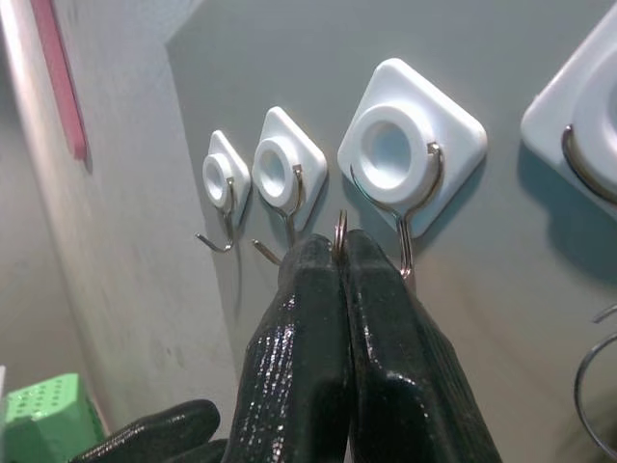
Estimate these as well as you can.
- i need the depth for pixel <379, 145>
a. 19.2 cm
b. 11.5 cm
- b
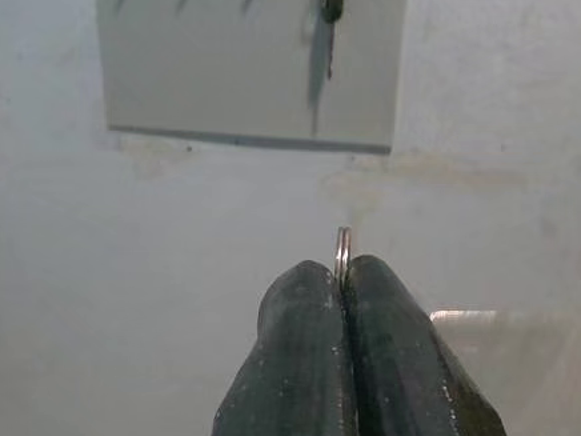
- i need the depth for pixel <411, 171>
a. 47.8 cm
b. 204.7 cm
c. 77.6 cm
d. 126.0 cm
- a
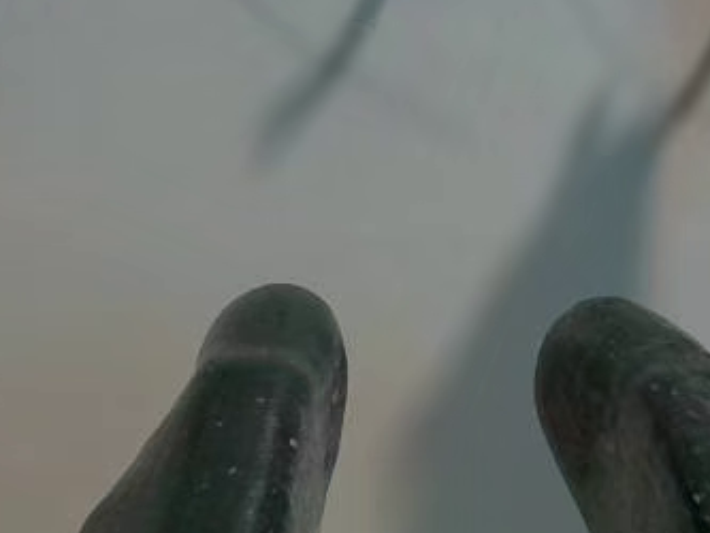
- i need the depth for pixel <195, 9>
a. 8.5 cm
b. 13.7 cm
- b
